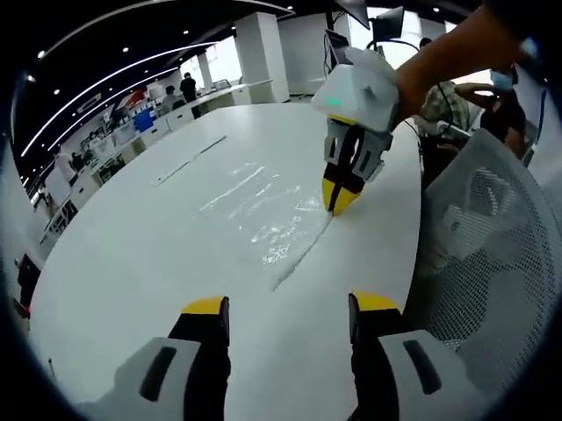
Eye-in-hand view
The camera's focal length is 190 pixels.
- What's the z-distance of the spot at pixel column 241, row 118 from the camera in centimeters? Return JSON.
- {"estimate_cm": 72.6}
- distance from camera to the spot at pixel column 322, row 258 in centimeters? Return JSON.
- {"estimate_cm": 21.5}
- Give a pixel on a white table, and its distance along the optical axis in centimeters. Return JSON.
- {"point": [132, 263], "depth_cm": 23.9}
